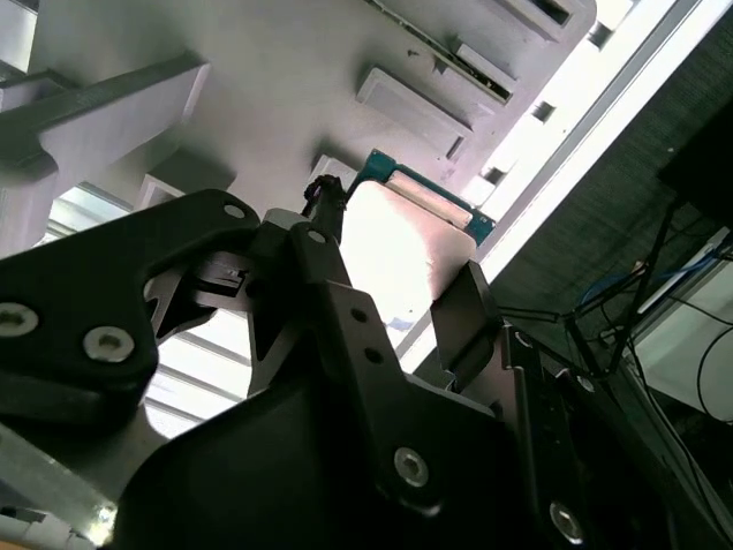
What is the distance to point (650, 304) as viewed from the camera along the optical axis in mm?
1011

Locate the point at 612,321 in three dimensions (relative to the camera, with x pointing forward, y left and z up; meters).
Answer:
(1.233, -0.667, -0.125)

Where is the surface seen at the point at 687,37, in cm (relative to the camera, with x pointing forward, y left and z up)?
(20.8, -14.8, 11.0)

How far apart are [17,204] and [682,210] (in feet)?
4.383

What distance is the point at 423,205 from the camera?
142mm

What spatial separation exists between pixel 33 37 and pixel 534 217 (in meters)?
0.270

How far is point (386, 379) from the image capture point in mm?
79

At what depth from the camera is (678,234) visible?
1.139 meters

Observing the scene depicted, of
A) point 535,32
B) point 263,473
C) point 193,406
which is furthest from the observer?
point 193,406

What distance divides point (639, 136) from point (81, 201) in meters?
1.137

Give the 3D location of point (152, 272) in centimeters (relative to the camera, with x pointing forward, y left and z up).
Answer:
(8.2, 3.8, 0.0)

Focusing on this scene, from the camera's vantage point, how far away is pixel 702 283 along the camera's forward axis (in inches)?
42.75

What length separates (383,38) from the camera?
0.208 m

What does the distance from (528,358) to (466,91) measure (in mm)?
151

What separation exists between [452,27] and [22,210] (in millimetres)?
183

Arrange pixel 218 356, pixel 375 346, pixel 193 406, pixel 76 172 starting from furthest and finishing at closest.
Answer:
pixel 193 406
pixel 218 356
pixel 76 172
pixel 375 346

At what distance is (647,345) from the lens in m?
1.196

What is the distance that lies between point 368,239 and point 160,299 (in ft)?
0.223

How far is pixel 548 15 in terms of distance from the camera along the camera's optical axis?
18.0 cm

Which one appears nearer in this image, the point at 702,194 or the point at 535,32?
the point at 535,32

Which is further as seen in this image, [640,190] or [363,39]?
[640,190]

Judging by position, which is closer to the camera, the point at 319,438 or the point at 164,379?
the point at 319,438

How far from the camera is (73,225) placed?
274 millimetres
